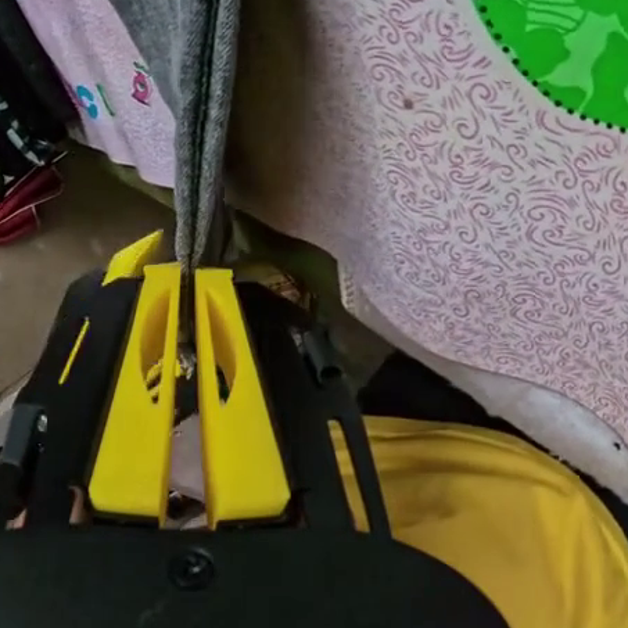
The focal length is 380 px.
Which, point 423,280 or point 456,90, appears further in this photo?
point 423,280

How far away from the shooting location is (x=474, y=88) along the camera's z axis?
0.109m

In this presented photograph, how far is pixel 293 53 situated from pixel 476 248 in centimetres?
11.0

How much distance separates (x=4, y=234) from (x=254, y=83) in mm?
1676

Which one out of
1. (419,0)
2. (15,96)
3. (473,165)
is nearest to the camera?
(419,0)

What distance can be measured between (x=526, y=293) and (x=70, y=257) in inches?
79.72

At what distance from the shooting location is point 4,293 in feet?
4.768

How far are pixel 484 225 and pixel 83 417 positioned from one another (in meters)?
0.147

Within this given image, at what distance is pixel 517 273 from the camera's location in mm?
150

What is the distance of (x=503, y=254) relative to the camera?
0.148m

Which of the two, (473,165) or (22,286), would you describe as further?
(22,286)

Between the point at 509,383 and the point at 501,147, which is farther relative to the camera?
the point at 509,383

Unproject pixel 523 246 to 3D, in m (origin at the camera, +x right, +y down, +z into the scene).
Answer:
(0.080, -0.022, 0.140)

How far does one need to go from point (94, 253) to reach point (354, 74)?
6.679 feet

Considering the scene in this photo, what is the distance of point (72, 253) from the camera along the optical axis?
1.678m

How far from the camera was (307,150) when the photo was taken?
0.191 metres

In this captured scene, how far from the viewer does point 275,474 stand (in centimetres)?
6.8

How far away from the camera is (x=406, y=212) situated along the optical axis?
0.170 m

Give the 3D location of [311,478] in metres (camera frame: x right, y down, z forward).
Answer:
(0.001, 0.030, 0.069)

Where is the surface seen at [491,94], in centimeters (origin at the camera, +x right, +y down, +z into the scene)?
(6.1, -6.4, 10.8)

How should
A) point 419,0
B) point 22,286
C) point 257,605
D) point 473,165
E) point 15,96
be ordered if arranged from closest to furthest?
point 257,605, point 419,0, point 473,165, point 15,96, point 22,286

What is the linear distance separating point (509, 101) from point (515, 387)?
0.448 ft

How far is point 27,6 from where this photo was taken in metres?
0.287
